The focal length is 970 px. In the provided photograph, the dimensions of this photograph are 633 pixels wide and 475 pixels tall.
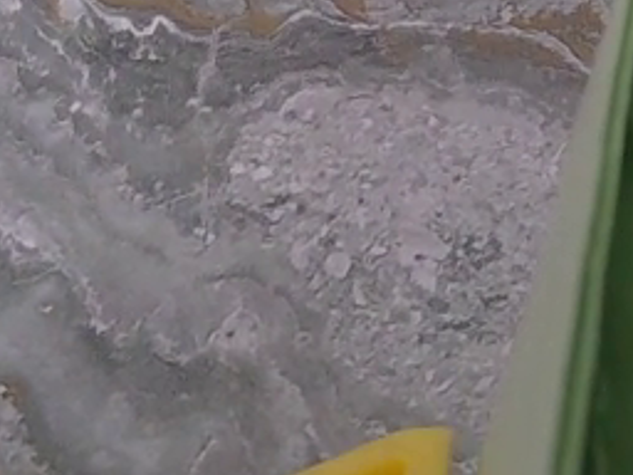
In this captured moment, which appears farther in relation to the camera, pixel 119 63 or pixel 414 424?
pixel 119 63

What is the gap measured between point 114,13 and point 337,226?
5.4cm

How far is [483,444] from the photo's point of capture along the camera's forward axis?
13.5cm

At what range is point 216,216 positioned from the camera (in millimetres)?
150

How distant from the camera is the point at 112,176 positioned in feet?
0.505

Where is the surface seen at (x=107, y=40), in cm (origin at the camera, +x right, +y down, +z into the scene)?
(-3.4, -3.2, 16.3)

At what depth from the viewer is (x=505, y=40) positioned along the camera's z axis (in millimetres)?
159

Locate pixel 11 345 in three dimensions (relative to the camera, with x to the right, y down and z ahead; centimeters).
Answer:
(-4.2, 1.4, 14.5)

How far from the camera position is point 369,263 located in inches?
5.75

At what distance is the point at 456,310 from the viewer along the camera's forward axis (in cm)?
14.3

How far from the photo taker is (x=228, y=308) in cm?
14.5

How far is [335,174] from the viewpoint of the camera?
0.498ft

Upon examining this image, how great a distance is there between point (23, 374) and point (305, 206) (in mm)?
45

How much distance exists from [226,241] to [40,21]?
51 millimetres

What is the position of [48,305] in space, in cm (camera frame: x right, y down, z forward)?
(-3.7, 0.9, 14.7)

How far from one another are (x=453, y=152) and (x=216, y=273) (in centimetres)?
4.0

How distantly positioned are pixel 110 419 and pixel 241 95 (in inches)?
2.07

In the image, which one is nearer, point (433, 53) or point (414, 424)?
point (414, 424)

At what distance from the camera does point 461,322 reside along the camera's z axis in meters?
0.142
